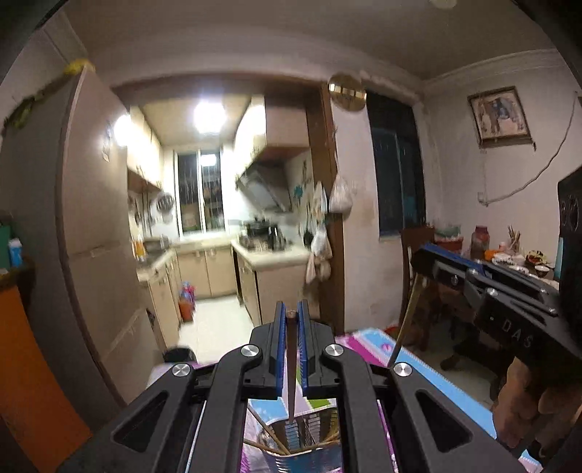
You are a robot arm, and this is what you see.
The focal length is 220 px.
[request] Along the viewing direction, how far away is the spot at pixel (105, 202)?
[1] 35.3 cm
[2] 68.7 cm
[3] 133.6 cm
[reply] 2
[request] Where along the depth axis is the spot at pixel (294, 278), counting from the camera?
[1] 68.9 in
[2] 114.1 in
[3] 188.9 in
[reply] 1
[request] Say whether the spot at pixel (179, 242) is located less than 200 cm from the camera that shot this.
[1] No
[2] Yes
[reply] 1
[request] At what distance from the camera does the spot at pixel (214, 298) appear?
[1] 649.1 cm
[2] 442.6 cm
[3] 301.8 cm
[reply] 3
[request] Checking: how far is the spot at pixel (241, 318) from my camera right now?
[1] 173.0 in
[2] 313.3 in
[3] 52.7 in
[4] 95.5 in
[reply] 4
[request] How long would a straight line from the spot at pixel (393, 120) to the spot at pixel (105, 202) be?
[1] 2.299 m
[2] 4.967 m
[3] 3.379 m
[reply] 1
